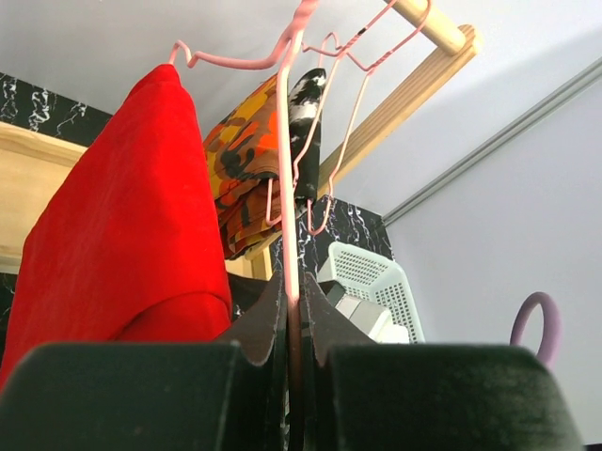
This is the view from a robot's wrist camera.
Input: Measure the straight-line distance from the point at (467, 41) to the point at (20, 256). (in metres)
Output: 0.656
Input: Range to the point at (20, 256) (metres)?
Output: 0.502
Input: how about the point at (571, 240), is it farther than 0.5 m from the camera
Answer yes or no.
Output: Yes.
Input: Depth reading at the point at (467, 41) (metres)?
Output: 0.451
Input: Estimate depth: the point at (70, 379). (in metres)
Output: 0.032
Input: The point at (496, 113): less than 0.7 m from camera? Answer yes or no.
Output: No.
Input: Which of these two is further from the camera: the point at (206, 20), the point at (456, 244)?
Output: point at (456, 244)
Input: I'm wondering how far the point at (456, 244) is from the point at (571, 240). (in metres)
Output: 0.283
